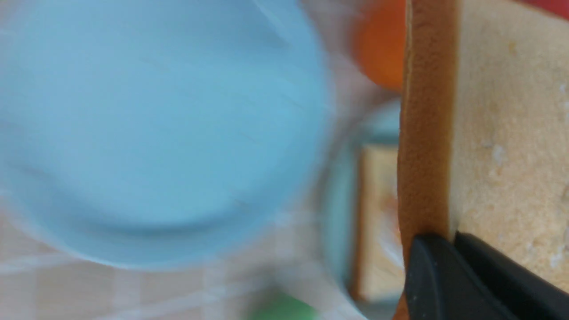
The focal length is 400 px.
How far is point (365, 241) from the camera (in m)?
0.291
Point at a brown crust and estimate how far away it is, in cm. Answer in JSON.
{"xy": [426, 133], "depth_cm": 10.3}
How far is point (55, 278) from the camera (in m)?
0.199
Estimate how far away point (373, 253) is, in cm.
29.4
